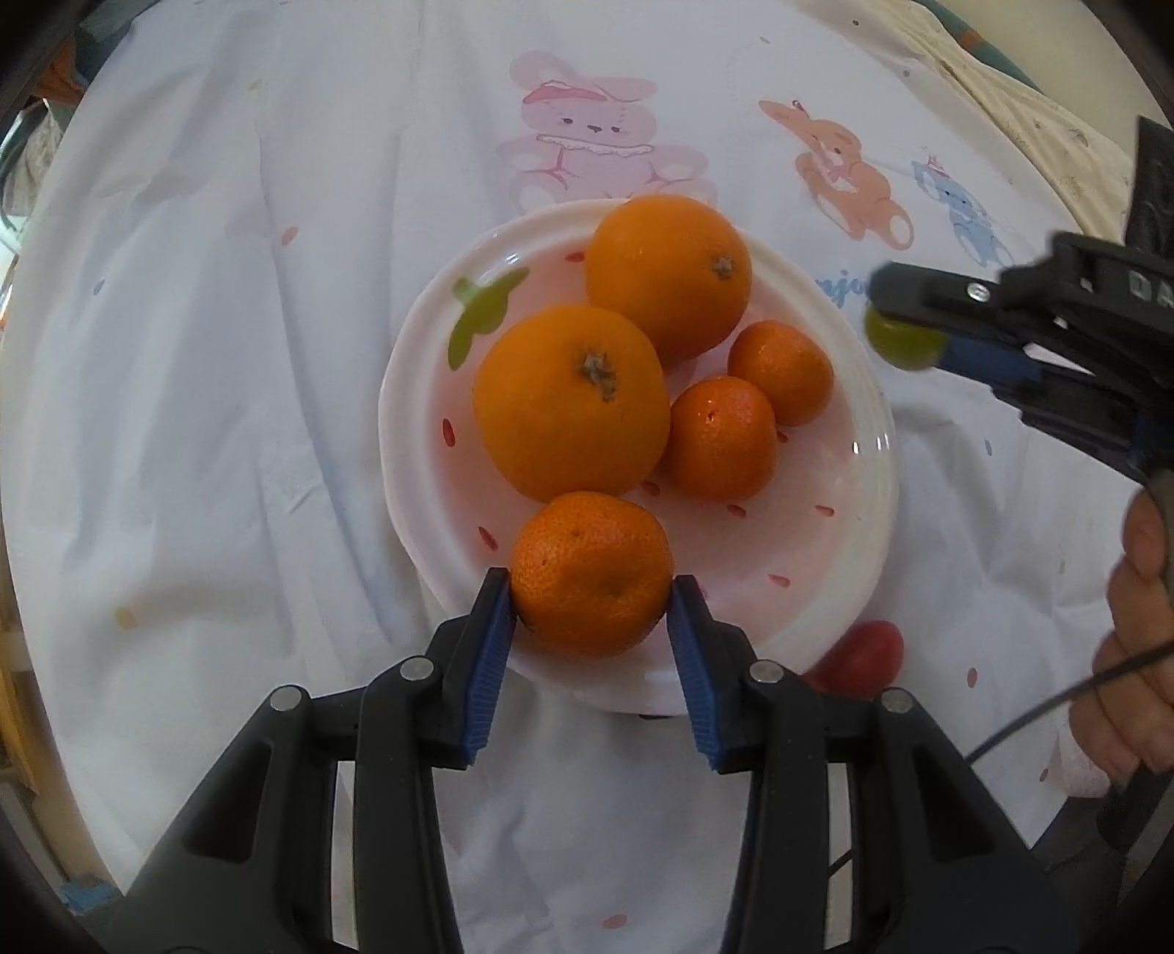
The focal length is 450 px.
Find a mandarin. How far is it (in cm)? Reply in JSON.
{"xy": [591, 572], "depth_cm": 10.2}
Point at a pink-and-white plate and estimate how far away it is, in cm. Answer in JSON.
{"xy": [858, 514], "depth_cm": 15.8}
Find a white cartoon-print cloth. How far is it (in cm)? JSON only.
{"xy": [221, 294], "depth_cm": 13.0}
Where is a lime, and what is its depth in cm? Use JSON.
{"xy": [901, 345], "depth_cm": 11.2}
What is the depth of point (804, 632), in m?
0.139
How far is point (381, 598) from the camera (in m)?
0.127
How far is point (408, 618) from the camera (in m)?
0.128
